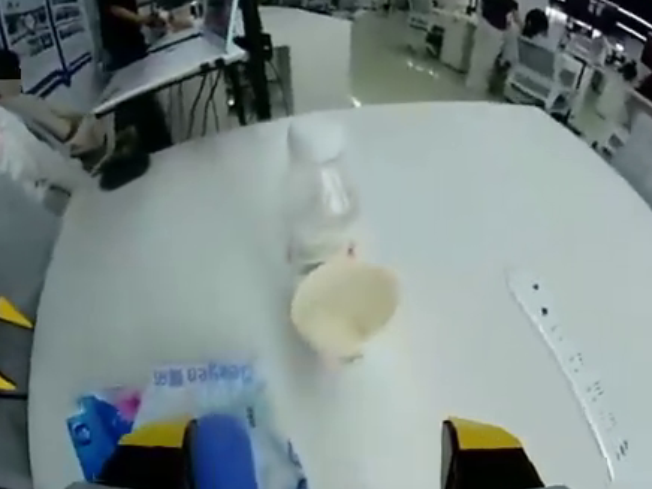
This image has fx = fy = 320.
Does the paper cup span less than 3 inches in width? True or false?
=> True.
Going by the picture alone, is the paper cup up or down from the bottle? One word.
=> Down.
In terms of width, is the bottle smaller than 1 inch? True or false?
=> False.
